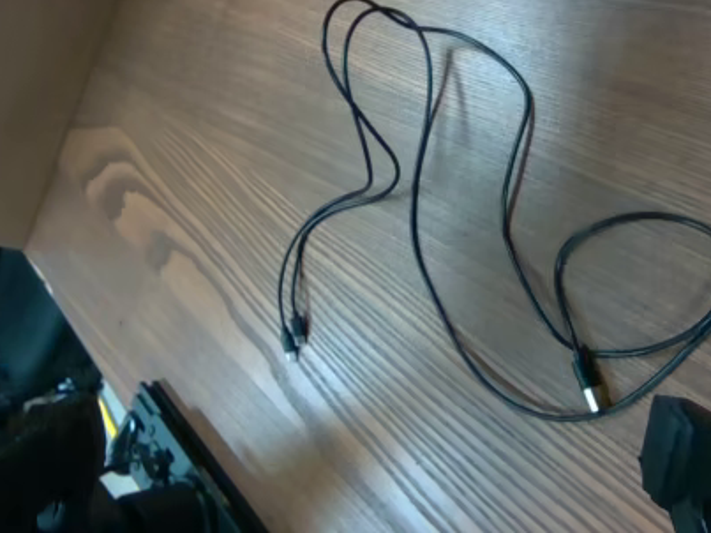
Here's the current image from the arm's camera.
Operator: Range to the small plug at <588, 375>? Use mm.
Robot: 314 millimeters
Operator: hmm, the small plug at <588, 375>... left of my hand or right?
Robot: Right
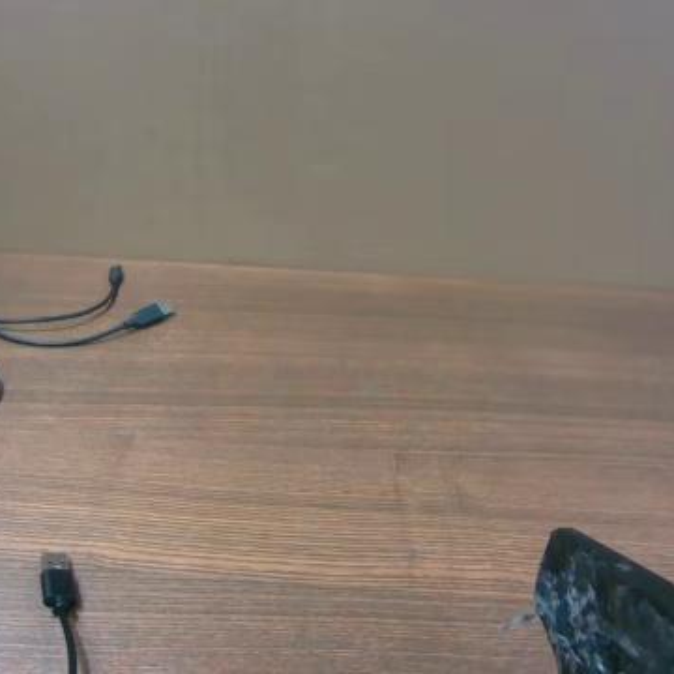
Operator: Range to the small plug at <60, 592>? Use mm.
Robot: 277 millimeters
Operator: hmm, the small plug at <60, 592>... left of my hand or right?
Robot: Left
